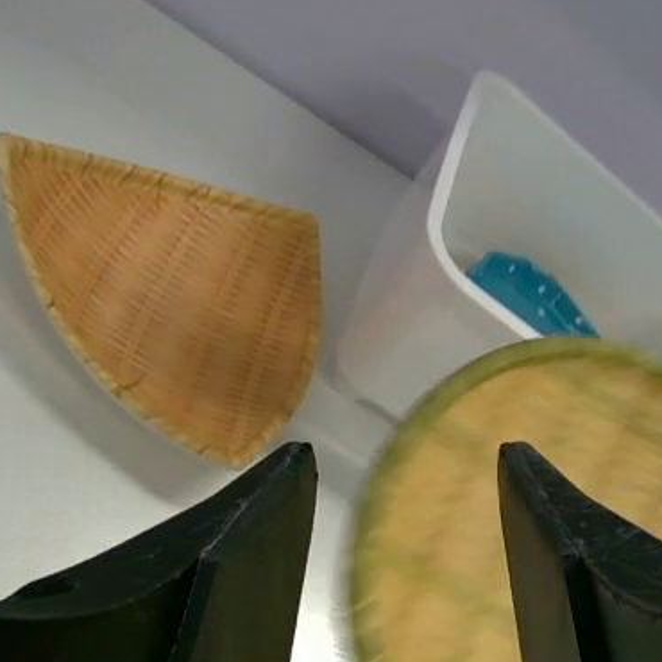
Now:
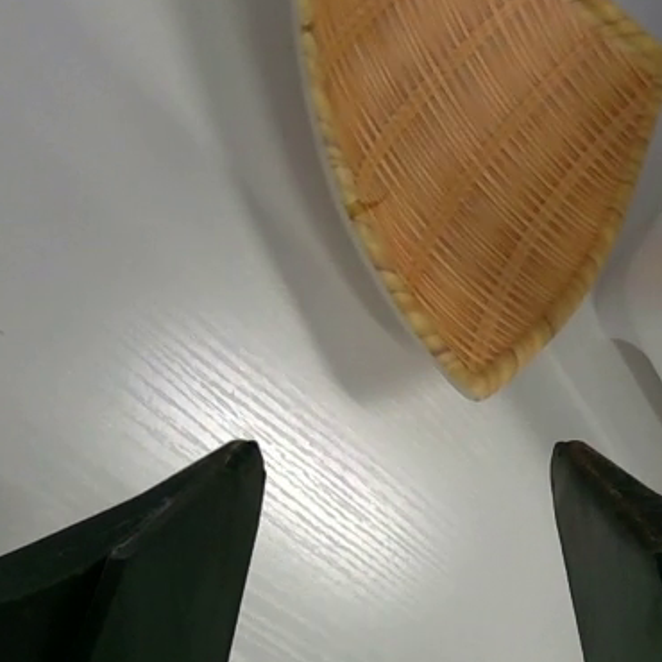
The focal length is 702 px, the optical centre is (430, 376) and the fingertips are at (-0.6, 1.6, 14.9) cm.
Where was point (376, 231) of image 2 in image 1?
[140, 397]
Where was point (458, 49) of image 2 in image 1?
[166, 268]
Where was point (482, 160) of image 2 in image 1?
[208, 327]
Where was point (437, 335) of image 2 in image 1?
[200, 442]
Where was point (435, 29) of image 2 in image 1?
[144, 264]
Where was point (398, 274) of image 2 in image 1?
[163, 416]
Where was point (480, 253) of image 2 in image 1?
[224, 384]
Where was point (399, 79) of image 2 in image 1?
[131, 303]
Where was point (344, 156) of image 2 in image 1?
[102, 364]
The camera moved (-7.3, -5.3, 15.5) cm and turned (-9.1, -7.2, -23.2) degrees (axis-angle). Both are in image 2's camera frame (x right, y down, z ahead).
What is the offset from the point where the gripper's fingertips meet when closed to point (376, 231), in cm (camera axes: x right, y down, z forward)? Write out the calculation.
Match in image 1: (140, 397)
Lens distortion: small
Without the rotation = (140, 397) rotated by (9.1, 7.2, 23.2) degrees = (269, 193)
Disparity in x = 269 - 376 = -107 px
Pixels from centre = 269 - 430 = -161 px
Depth = (focal length · move right - pixels from centre · move ahead) / disparity = (702 · (-7.3) - (-161) · 15.5) / (-107) = (-5124.6 - (-2495.5)) / (-107) = -2629.1 / (-107) = 24.6 cm
Right of the camera = (x - centre x) · depth / focal length = (376 - 430) · 24.6 / 702 = -1.9 cm
Down from the camera = (y - centre y) · depth / focal length = (231 - 376) · 24.6 / 702 = -5.1 cm
Offset = (right, down, depth) - fingertips = (-1.9, -5.1, 24.6) - (-0.6, 1.6, 14.9) = (-1.3, -6.7, 9.7) cm
Would the fingertips close on that exact spot? no
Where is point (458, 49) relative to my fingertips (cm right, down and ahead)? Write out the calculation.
Match in image 1: (166, 268)
Lens distortion: small
Without the rotation = (166, 268) rotated by (9.1, 7.2, 23.2) degrees = (337, 78)
Disparity in x = 337 - 458 = -121 px
Pixels from centre = 337 - 430 = -93 px
Depth = (focal length · move right - pixels from centre · move ahead) / disparity = (702 · (-7.3) - (-93) · 15.5) / (-121) = (-5124.6 - (-1441.5)) / (-121) = -3683.1 / (-121) = 30.4 cm
Right of the camera = (x - centre x) · depth / focal length = (458 - 430) · 30.4 / 702 = 1.2 cm
Down from the camera = (y - centre y) · depth / focal length = (49 - 376) · 30.4 / 702 = -14.2 cm
Offset = (right, down, depth) - fingertips = (1.2, -14.2, 30.4) - (-0.6, 1.6, 14.9) = (1.8, -15.8, 15.5) cm
Would the fingertips close on that exact spot? no
